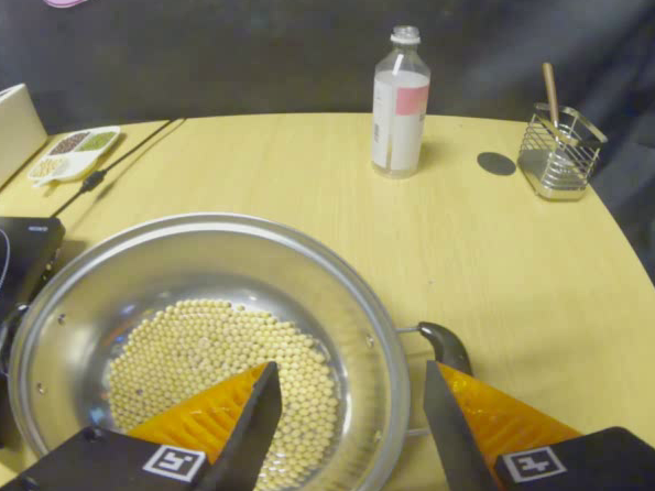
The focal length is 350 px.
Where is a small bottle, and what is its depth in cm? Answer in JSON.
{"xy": [403, 74], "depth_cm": 31.8}
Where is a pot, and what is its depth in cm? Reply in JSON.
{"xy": [197, 255], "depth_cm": 25.1}
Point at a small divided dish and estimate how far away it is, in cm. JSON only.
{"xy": [79, 149], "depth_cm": 45.7}
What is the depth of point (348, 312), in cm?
21.1
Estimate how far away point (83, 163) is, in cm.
42.3
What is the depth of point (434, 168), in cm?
41.9
